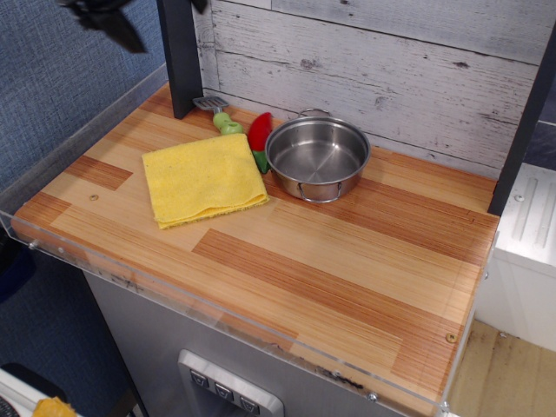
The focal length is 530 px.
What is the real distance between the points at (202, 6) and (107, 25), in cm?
7.2
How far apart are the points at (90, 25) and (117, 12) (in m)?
0.02
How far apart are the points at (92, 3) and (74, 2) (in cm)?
1.4
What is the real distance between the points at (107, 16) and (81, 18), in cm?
2.0
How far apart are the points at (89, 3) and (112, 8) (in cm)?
1.5
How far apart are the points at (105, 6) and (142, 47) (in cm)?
4.6
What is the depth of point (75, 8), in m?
0.34
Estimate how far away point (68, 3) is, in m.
0.33
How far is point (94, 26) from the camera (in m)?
0.36
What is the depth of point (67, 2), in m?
0.33
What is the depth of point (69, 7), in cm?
33.2
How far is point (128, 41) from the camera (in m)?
0.37
